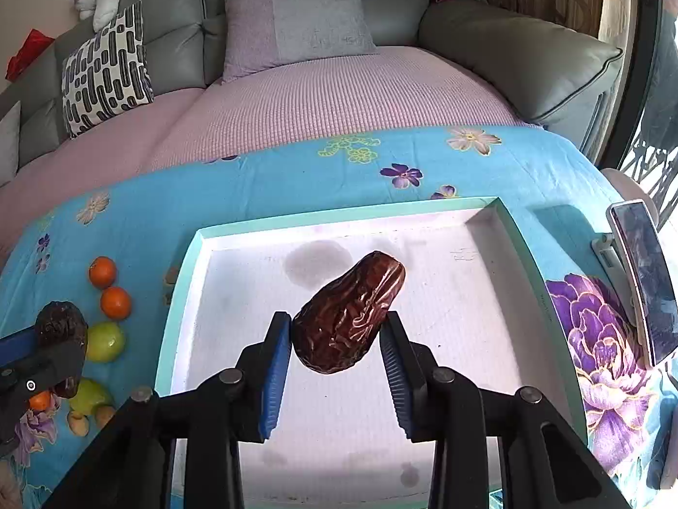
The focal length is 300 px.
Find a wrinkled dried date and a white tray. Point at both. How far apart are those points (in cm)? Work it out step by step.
Wrinkled dried date: at (335, 329), depth ≈ 10.3 cm
White tray: at (338, 454), depth ≈ 16.0 cm
Difference in the image plane ≈ 10.7 cm
Depth difference = 16.0 − 10.3 = 5.7 cm
Distance = √(difference in the image plane² + depth difference²) = √(10.7² + 5.7²) = 12.1 cm
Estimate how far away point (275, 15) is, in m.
0.591
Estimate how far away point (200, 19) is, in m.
0.749
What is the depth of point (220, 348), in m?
0.217
